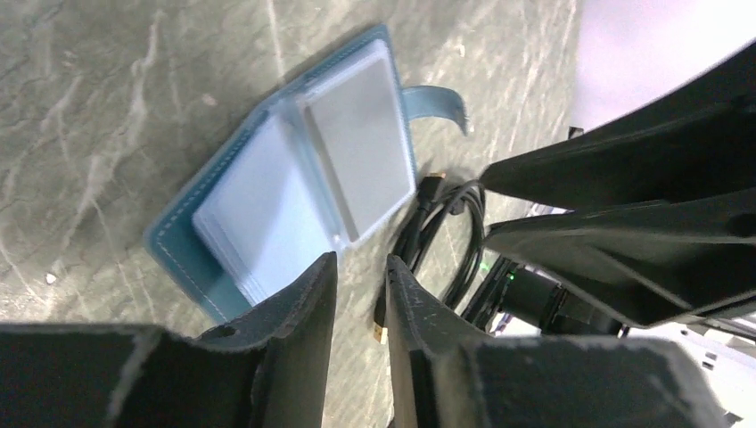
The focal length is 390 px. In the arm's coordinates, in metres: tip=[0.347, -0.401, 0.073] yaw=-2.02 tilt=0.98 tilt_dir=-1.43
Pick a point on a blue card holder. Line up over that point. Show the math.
Blue card holder: pixel (193, 256)
Going straight down, the gripper lands at: (292, 231)
Gap right in the image ≈ -0.045 m
Gap up in the image ≈ 0.006 m (measured parallel to the ground, though from here the point appears below the landing spot)
Image right, in the arm's axes = (cos(yaw), sin(yaw)) = (cos(-2.02), sin(-2.02)) = (-0.434, -0.901)
Image up, in the arm's axes = (-sin(yaw), cos(yaw)) = (0.901, -0.434)
Move = gap right × image right + gap up × image up = -0.045 × (-0.434, -0.901) + 0.006 × (0.901, -0.434) = (0.025, 0.038) m
New position = tip + move = (0.347, -0.401) + (0.025, 0.038) = (0.372, -0.363) m
Length of the move = √(0.025² + 0.038²) = 0.045 m
Lined up already (within 0.02 m)? 0.045 ≥ 0.02, so no
